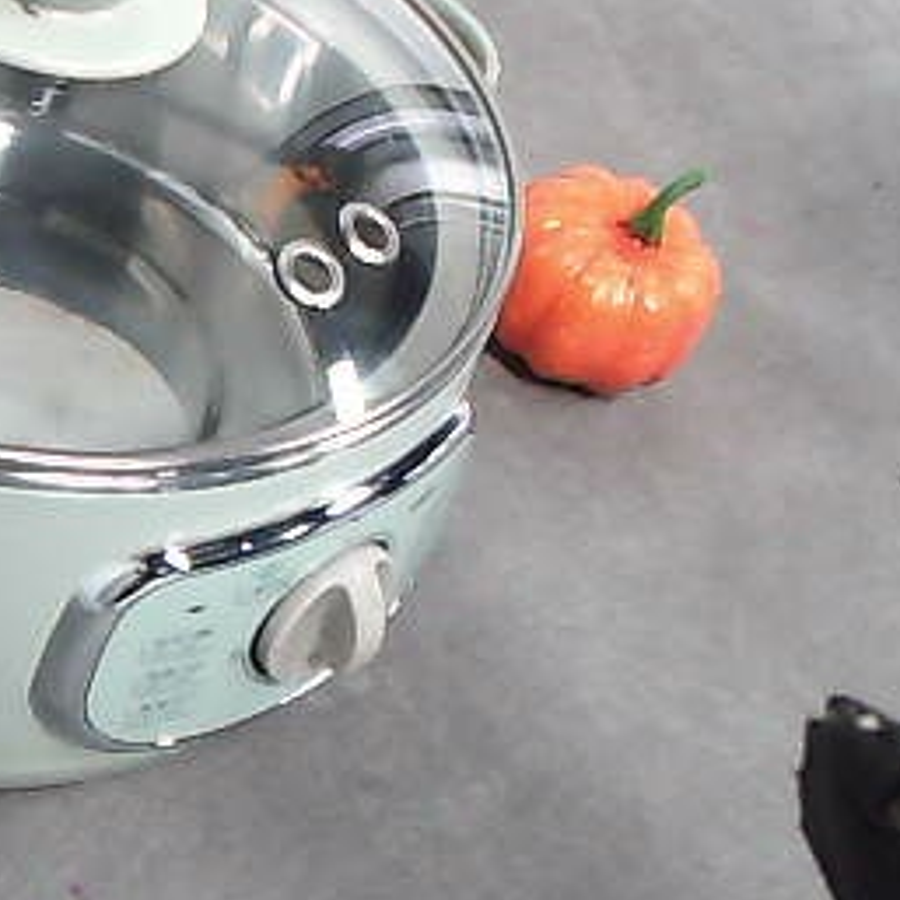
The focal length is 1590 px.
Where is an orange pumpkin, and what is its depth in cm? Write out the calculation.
Pixel: (614, 295)
Edges: (604, 390), (617, 177)
Apparent span = sqrt((617 - 604)**2 + (390 - 177)**2) = 213 px
Physical span ~ 7.5 cm
Depth = focal length * physical span / apparent span = 1590 * 7.5 / 213 = 56.0 cm
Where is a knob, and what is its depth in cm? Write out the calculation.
Pixel: (327, 625)
Edges: (270, 677), (394, 568)
Apparent span = sqrt((394 - 270)**2 + (677 - 568)**2) = 165 px
Physical span ~ 3.7 cm
Depth = focal length * physical span / apparent span = 1590 * 3.7 / 165 = 35.7 cm
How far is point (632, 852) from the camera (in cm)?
44.2
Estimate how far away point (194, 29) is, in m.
0.357
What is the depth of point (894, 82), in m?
0.772
